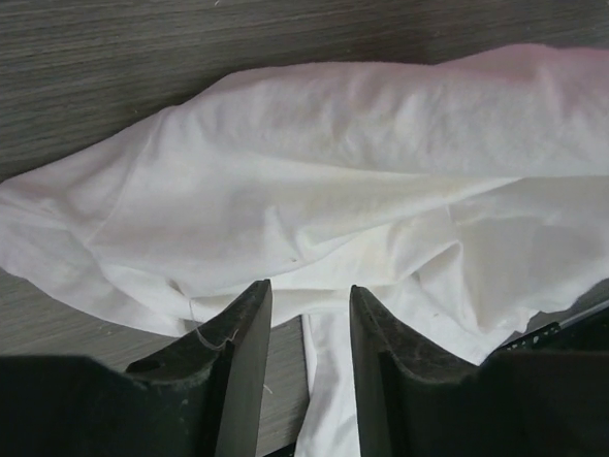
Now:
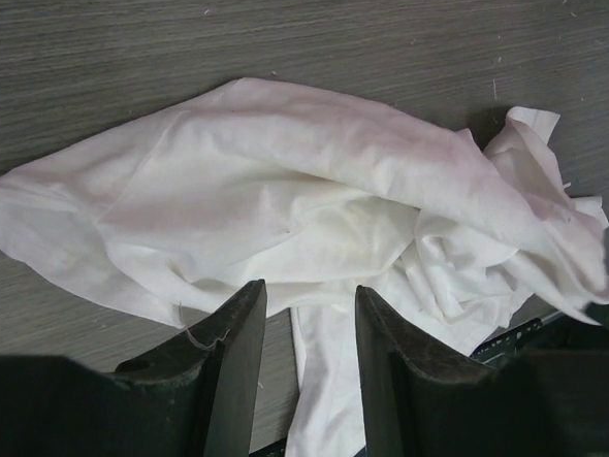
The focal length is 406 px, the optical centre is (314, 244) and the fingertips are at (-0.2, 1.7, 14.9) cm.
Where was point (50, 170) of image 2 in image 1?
[42, 183]
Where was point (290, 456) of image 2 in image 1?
out of view
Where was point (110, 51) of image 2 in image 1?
[114, 46]
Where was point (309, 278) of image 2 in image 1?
[321, 285]
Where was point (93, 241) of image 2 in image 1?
[91, 258]
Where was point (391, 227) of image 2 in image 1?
[415, 236]
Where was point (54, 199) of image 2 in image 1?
[44, 217]
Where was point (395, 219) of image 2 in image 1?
[420, 228]
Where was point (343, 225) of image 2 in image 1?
[358, 233]
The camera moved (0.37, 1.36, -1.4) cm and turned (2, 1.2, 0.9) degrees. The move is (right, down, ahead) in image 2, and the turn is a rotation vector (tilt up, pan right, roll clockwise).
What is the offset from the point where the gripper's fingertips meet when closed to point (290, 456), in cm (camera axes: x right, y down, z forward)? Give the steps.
Match in image 1: out of view, so can't triangulate
Depth by eye ≈ 35.3 cm
Right of the camera ≈ -2.1 cm
Down from the camera ≈ 18.7 cm
From the fingertips = (right, down, depth) − fingertips = (-2.1, 18.7, 35.3) − (-0.2, 1.7, 14.9) = (-1.9, 17.0, 20.4) cm
Between the fingers? no
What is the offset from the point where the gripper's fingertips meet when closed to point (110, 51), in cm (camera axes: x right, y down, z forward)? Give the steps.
Match in image 1: (114, 46)
Lens distortion: small
With the camera's turn undone = (114, 46) rotated by (-2, -1.2, -0.9) degrees = (104, 64)
Parallax in y = 64 − 51 = 13 px
Pixels from centre = 64 − 244 = -180 px
Depth = (focal length × move down − pixels from centre × move ahead) ÷ parallax = (406 × 1.36 − (-180) × (-1.4)) ÷ 13 = (552.16 − 252) ÷ 13 = 300.16 ÷ 13 = 23.1 cm
Right of the camera ≈ -11.8 cm
Down from the camera ≈ -11.1 cm
From the fingertips = (right, down, depth) − fingertips = (-11.8, -11.1, 23.1) − (-0.2, 1.7, 14.9) = (-11.6, -12.8, 8.2) cm
Between the fingers? no
